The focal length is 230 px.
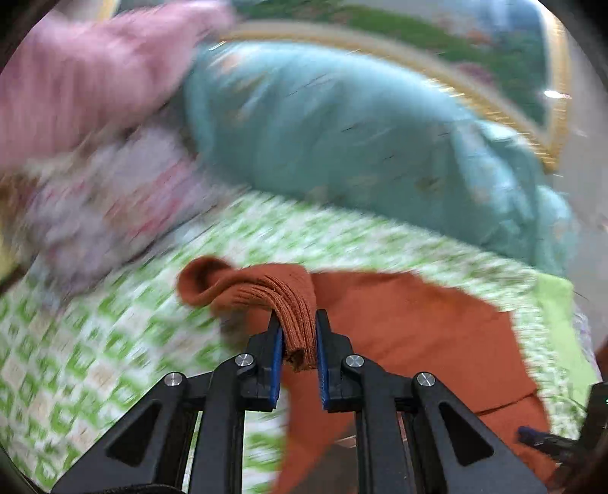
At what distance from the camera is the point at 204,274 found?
21.6 centimetres

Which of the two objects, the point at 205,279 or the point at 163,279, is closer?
the point at 205,279

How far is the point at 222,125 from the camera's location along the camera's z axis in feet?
1.355

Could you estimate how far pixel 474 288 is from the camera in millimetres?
448

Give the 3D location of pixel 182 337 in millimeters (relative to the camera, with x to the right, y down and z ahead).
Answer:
(-147, 103, 257)

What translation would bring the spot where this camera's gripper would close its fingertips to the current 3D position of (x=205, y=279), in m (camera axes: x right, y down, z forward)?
(-0.091, -0.012, 0.084)

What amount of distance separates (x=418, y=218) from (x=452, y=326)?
0.242 meters

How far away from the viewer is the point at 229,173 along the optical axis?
469 mm

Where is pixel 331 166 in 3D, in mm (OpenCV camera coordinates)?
(64, -176, 436)

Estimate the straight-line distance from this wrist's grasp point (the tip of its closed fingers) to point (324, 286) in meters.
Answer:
0.229

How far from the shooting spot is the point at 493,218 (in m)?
0.418

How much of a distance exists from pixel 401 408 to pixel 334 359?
0.031m

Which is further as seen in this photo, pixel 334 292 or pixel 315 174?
pixel 315 174

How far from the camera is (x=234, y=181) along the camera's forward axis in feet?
1.568

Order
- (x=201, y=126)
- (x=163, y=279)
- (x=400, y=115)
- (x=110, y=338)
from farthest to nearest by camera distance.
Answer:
(x=201, y=126) → (x=400, y=115) → (x=163, y=279) → (x=110, y=338)

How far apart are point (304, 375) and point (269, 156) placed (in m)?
0.394

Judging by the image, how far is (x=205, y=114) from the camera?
15.72 inches

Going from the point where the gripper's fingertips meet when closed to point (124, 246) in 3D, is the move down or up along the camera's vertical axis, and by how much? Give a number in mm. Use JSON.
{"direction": "up", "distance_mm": 49}

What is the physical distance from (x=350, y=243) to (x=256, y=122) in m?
0.301

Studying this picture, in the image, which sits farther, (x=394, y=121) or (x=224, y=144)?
(x=224, y=144)

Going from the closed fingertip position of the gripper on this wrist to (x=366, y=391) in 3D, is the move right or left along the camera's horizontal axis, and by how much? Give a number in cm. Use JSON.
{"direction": "right", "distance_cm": 2.1}

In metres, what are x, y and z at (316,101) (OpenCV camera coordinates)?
(0.032, -0.288, 0.371)

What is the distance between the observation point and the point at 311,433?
0.192m

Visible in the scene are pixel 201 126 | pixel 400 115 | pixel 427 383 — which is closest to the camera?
pixel 427 383

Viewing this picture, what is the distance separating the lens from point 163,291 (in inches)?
11.86

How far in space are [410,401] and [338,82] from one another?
1.572 ft

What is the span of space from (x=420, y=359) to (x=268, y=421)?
0.229 meters
